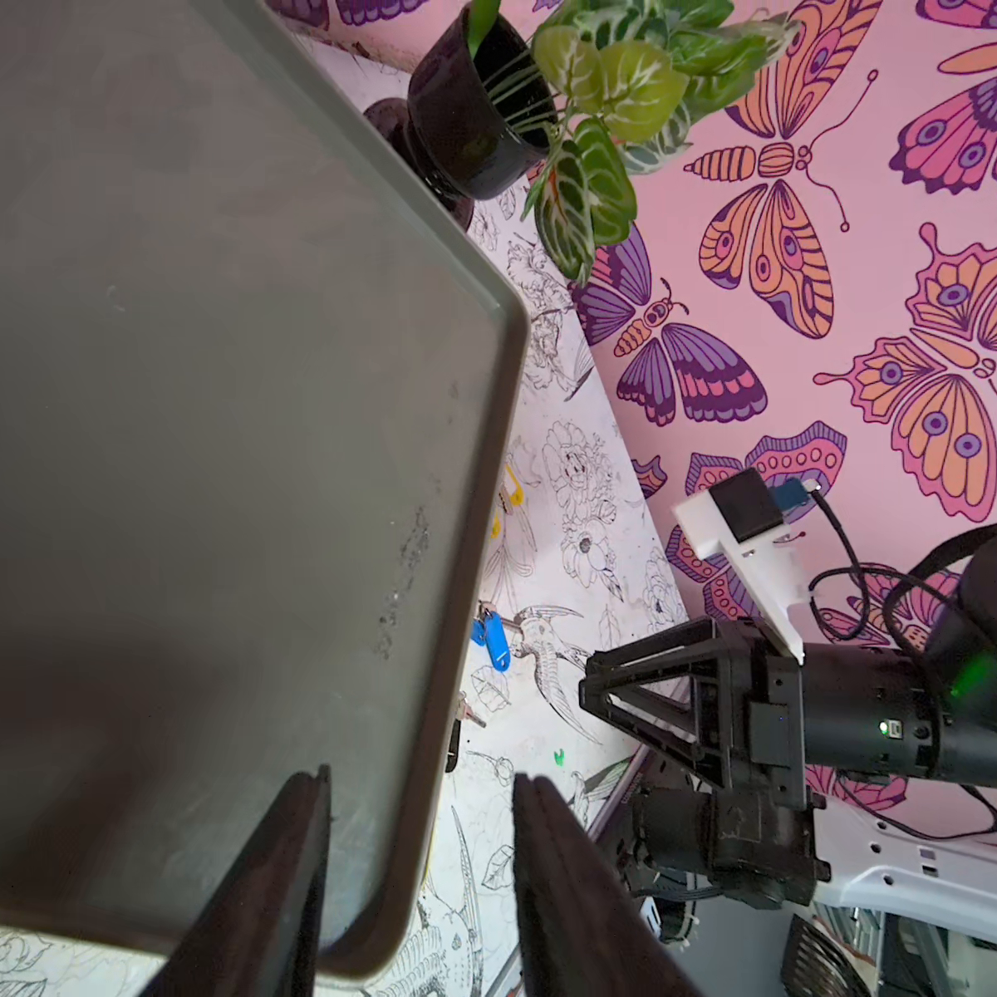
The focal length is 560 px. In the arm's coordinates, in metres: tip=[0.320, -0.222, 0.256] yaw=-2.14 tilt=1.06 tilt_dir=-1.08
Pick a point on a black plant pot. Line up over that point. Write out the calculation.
Black plant pot: pixel (448, 133)
Going straight down, the gripper lands at: (428, 804)
Offset right in the image: about 0.095 m
Offset up in the image: about 0.332 m
Image right, in the arm's axes = (cos(yaw), sin(yaw)) = (cos(-2.14), sin(-2.14)) = (-0.539, -0.842)
Image up, in the arm's axes = (-sin(yaw), cos(yaw)) = (0.842, -0.539)
Move = offset right * image right + offset up * image up = 0.095 * (-0.539, -0.842) + 0.332 * (0.842, -0.539) = (0.228, -0.259) m
New position = tip + move = (0.320, -0.222) + (0.228, -0.259) = (0.548, -0.481) m
Length of the move = sqrt(0.228^2 + (-0.259)^2) = 0.345 m
Lined up before moving (within 0.02 m)? 0.345 >= 0.02, so no
